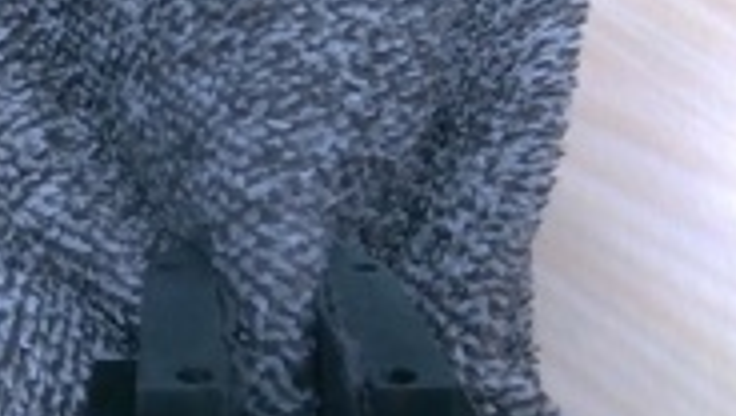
the point at (662, 146) observed depth - 21.1 cm
camera-to-grey terry cloth @ (242, 26) distance - 8.6 cm
estimated depth of the point at (370, 162) - 8.9 cm
the point at (250, 310) depth from viewpoint - 8.2 cm
the point at (242, 74) distance from lens - 8.6 cm
the point at (650, 34) depth estimate - 22.8 cm
the point at (726, 398) rearward offset from the point at (234, 318) - 9.9 cm
